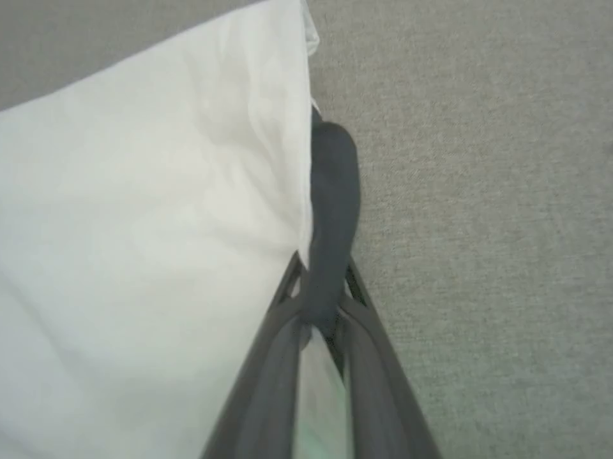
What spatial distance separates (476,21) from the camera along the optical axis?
0.534 ft

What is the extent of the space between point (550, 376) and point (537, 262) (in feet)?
0.134

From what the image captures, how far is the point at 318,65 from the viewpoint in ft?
0.533

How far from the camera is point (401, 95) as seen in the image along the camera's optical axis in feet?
0.494

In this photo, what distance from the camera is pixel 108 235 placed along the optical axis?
0.157 meters

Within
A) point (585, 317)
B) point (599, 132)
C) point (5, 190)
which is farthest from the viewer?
point (5, 190)

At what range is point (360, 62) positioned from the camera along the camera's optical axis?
0.160 meters

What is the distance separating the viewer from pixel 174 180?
0.158 meters

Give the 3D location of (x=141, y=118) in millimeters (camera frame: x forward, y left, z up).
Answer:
(168, 89, 60)

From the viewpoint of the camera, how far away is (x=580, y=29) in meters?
0.156

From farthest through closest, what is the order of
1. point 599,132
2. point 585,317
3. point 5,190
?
1. point 5,190
2. point 599,132
3. point 585,317

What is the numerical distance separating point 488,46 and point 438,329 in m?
0.143

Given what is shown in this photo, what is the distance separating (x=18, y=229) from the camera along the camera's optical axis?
6.45 inches

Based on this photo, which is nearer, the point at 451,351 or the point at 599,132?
the point at 451,351

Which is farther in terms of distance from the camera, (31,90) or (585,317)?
(31,90)

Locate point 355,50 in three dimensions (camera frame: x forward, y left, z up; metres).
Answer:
(0.163, -0.026, 0.094)

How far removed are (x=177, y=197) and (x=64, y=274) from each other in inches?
2.64

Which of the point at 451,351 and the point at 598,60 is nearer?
the point at 451,351

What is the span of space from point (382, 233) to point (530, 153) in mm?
75

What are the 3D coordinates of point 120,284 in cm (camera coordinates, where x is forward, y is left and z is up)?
(13.9, 8.2, -2.4)

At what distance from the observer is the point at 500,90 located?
0.482 ft

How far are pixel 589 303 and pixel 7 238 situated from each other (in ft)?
0.884

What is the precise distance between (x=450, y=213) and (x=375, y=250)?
35 mm
